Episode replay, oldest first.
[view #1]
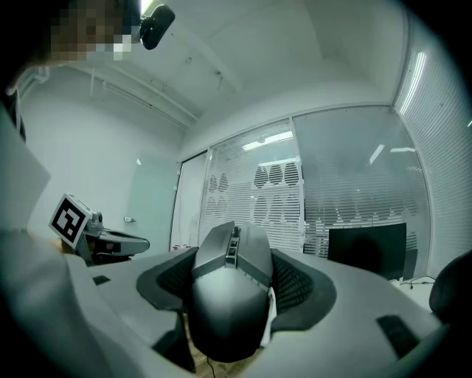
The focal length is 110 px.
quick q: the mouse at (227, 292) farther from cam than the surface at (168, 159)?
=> no
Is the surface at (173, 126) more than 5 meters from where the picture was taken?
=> no
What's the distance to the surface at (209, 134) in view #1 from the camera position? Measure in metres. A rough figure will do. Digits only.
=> 1.8
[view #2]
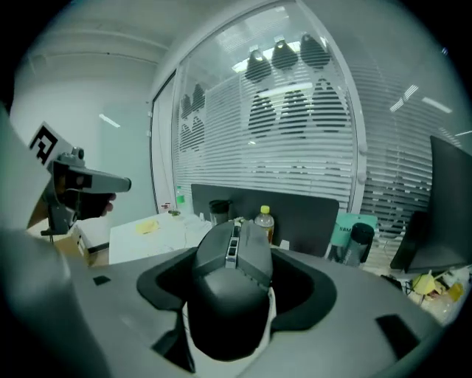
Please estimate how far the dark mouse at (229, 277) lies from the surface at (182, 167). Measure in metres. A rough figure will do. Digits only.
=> 1.0
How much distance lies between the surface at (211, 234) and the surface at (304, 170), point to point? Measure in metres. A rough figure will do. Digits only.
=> 0.4
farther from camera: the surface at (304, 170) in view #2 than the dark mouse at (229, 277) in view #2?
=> yes
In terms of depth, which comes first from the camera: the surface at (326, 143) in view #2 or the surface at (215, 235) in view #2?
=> surface at (215, 235) in view #2
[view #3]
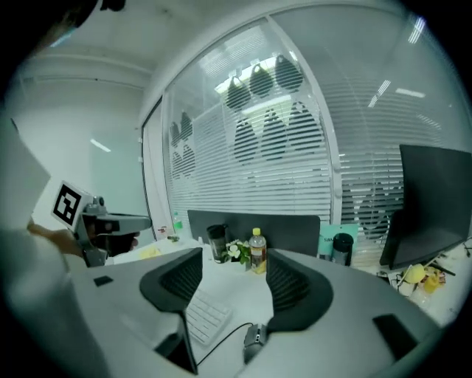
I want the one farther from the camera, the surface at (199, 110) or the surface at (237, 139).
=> surface at (199, 110)
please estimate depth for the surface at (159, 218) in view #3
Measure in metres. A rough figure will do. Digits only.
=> 1.5
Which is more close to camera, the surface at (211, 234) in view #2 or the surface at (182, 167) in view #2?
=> surface at (211, 234) in view #2
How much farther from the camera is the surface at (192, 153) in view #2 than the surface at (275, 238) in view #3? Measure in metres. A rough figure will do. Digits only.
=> 0.4
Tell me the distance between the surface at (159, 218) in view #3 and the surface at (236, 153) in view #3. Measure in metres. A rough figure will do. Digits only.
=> 1.7
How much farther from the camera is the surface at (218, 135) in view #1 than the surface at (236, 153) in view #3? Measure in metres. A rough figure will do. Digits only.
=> 1.1
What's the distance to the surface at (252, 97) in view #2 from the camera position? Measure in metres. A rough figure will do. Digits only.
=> 0.5
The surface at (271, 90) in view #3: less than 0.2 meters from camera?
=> no
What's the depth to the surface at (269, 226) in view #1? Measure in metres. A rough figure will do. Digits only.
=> 1.0
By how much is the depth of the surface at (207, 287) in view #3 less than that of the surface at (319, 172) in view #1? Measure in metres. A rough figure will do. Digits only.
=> 0.4
